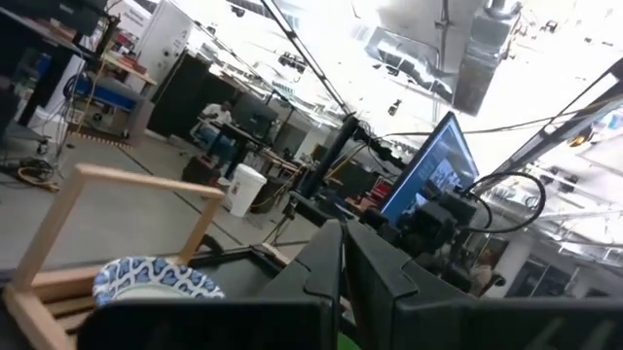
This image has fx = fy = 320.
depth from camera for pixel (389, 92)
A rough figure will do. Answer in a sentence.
It's about 527 centimetres away.
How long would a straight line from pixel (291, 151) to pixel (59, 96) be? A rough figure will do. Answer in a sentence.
They're about 322 centimetres apart.
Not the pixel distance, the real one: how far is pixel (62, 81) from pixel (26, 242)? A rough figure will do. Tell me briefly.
Estimated: 190 centimetres.
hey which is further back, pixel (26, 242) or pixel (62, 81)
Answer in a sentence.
Pixel (62, 81) is the farther one.
